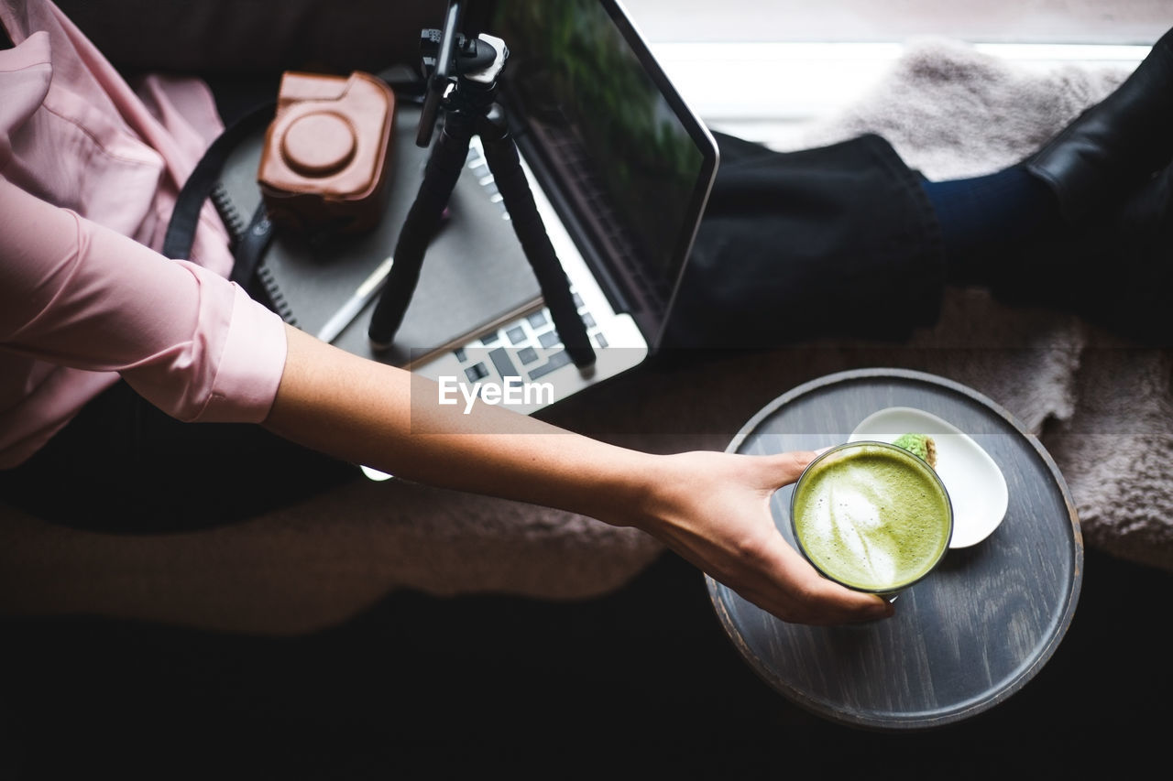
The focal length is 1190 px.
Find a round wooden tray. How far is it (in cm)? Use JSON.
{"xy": [938, 612], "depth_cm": 76.5}
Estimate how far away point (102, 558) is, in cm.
92.4
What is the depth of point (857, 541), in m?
0.70
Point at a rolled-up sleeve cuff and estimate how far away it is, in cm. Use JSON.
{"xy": [247, 363], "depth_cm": 70.1}
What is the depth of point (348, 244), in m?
0.85
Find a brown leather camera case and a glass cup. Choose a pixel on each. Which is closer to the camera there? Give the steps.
Brown leather camera case: pixel (327, 151), depth: about 81.7 cm
Glass cup: pixel (871, 517), depth: about 70.3 cm
Compare the depths: 70.3 < 81.7
Closer to the camera: glass cup
